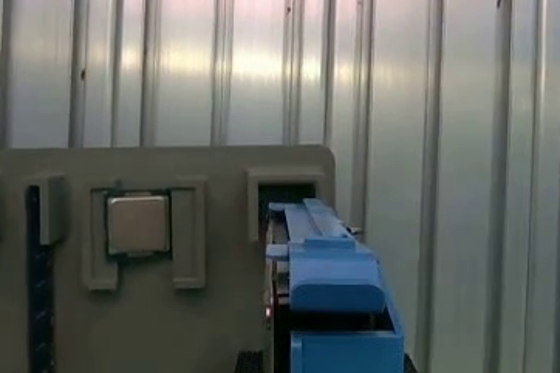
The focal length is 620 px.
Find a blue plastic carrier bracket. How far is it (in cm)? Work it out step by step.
Location: (347, 361)
Edges: (291, 345), (403, 334)
Size in the image = √((403 − 291)² + (345 − 334)²) = 113 px
Actual size ≈ 2.1 cm
Distance from the camera = focal length × actual size ÷ size in the image = 620 × 2.1 ÷ 113 = 11.5 cm
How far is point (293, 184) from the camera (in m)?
0.32
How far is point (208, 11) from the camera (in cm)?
34.6
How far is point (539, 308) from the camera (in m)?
0.35
